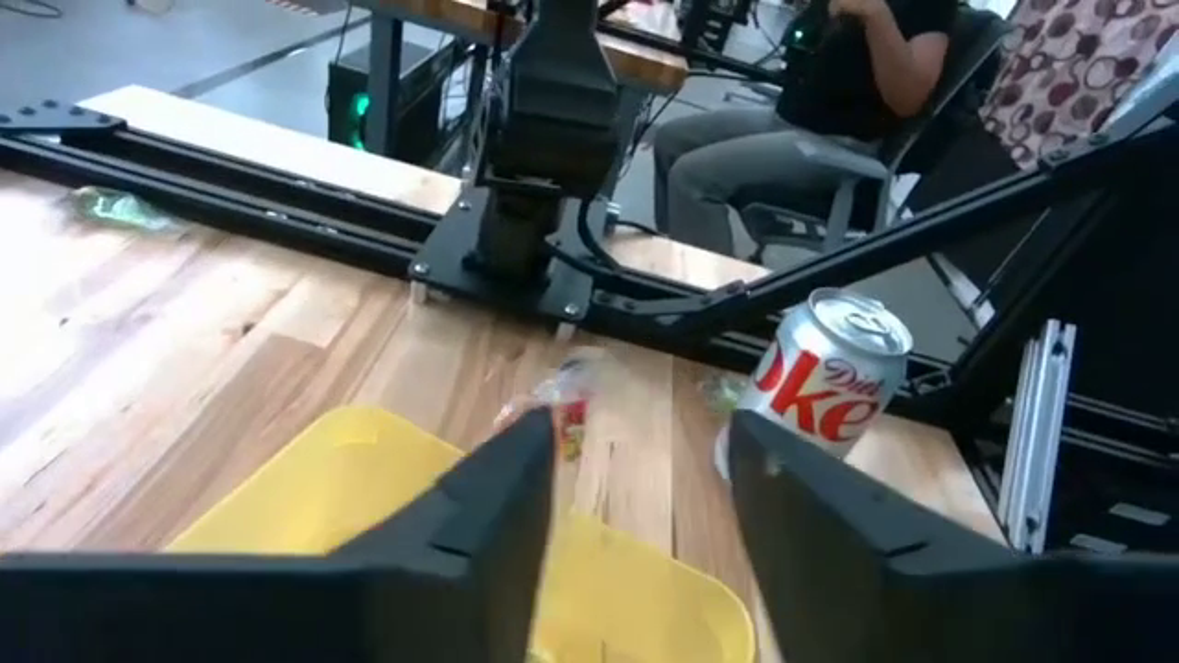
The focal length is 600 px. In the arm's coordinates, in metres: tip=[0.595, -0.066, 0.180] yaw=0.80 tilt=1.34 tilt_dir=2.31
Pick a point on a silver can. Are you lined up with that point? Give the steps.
Silver can: pixel (839, 369)
Spot straight below the gripper: below the picture
Error right in the picture ≈ 0.127 m
Error up in the picture ≈ 0.148 m
Picture right, in the arm's axes = (cos(yaw), sin(yaw)) = (cos(0.80), sin(0.80)) = (0.697, 0.717)
Picture up, in the arm's axes = (-sin(yaw), cos(yaw)) = (-0.717, 0.697)
Move = error right × picture right + error up × picture up = 0.127 × (0.697, 0.717) + 0.148 × (-0.717, 0.697) = (-0.018, 0.194) m
Goal = tip + move = (0.595, -0.066) + (-0.018, 0.194) = (0.577, 0.128) m
Distance to move = √((-0.018)² + 0.194²) = 0.195 m
Lined up (within 0.02 m)? 0.195 ≥ 0.02, so no
